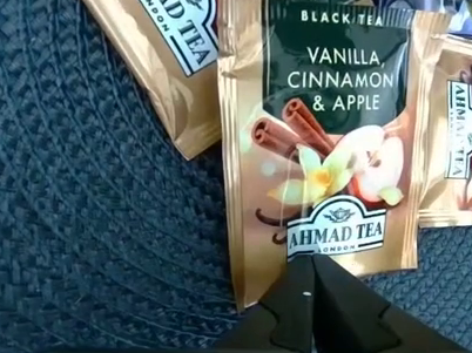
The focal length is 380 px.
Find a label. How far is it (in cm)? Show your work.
Pixel: (342, 230)
Edges: (333, 198), (338, 254)
Size in the image = √((338 - 333)² + (254 - 198)²) = 56 px
Actual size ≈ 1.6 cm
Distance = focal length × actual size / size in the image = 380 × 1.6 / 56 = 10.9 cm
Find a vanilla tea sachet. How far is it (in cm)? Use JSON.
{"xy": [325, 66], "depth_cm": 9.3}
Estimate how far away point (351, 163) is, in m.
0.102
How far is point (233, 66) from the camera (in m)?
0.085
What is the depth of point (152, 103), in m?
0.090
